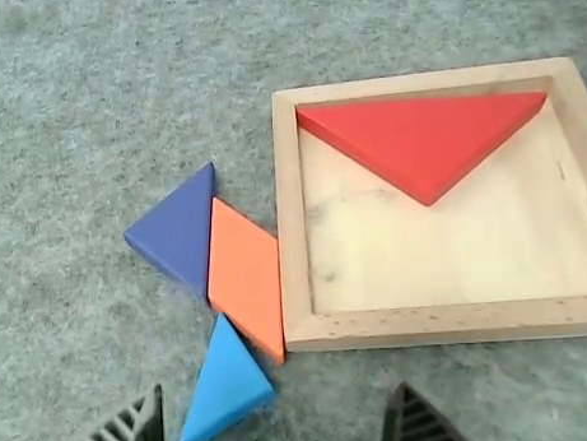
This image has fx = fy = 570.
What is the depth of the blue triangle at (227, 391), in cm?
18.0
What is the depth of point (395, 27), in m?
0.262
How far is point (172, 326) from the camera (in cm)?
20.4
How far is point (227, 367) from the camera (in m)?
0.183
